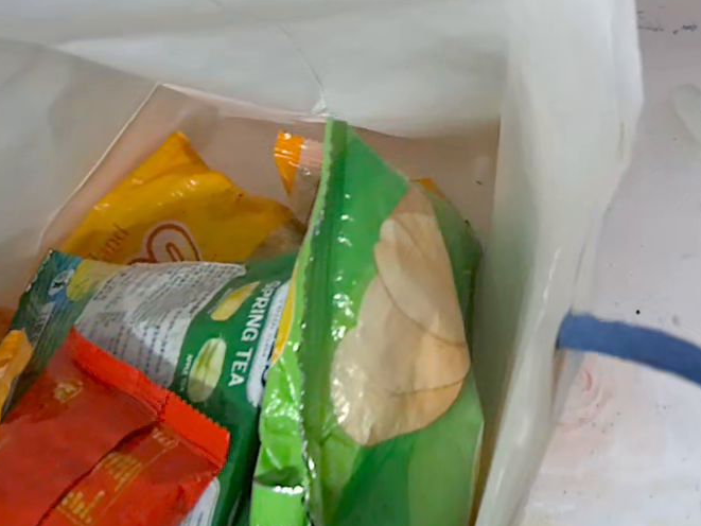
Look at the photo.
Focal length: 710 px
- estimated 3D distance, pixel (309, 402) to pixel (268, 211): 17 centimeters
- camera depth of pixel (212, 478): 22 centimeters
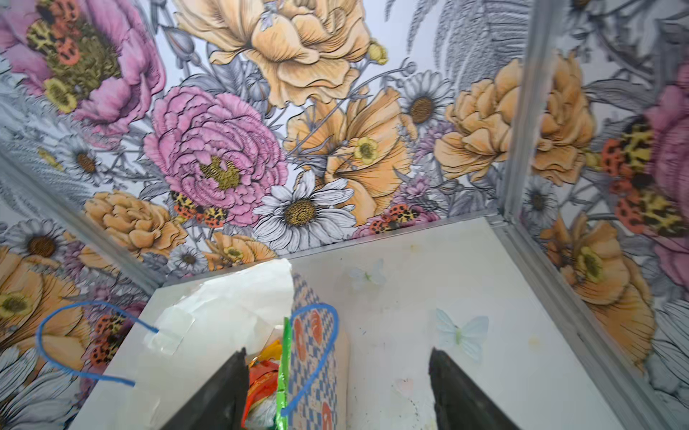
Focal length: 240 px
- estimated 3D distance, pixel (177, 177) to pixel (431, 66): 66 centimeters
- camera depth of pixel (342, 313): 58 centimeters
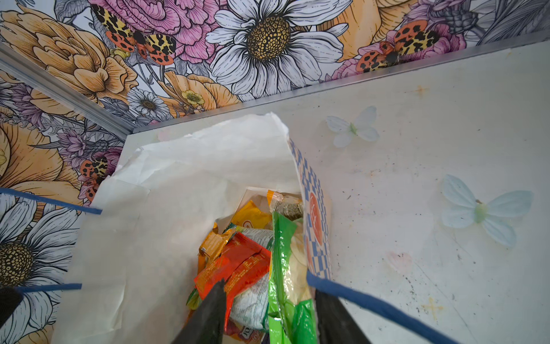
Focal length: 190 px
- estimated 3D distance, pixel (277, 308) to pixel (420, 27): 53 centimeters
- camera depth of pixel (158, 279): 26 centimeters
